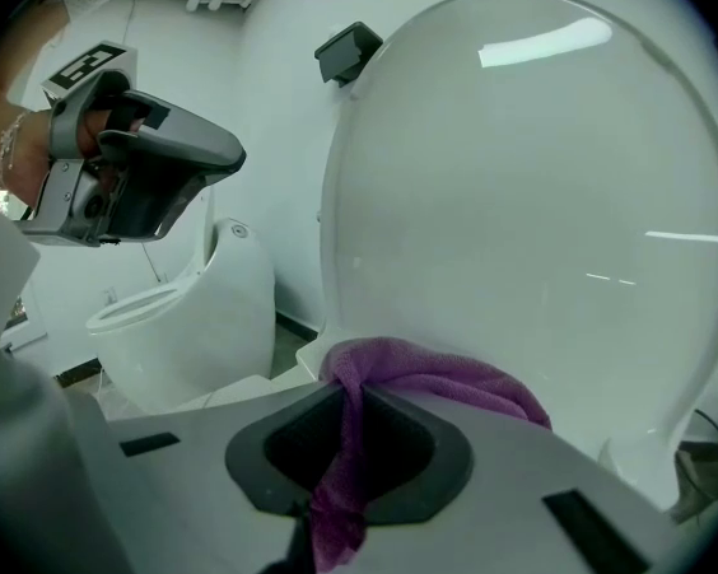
(1) How far is the spot at (284,209) from where the picture was taken?
Solution: 77.1 centimeters
(2) distance from camera to the spot at (317,358)?
Solution: 17.6 centimeters
(3) Give an estimate of the distance between the spot at (284,209) and the spot at (508,241).
Solution: 84.6 centimeters
(4) i need the depth for the spot at (248,309)
Solution: 53.5 centimeters
(5) The spot at (503,315) vs the spot at (420,251), which is nearer the lens?
Solution: the spot at (503,315)
(6) Camera distance of the spot at (508,241)?
Solution: 10.3 centimeters
(7) How far does the camera sit from the spot at (450,162)?
Solution: 12.0 centimeters
(8) For the log: distance between the spot at (450,162) and the spot at (503,315)?
Solution: 11.4 centimeters
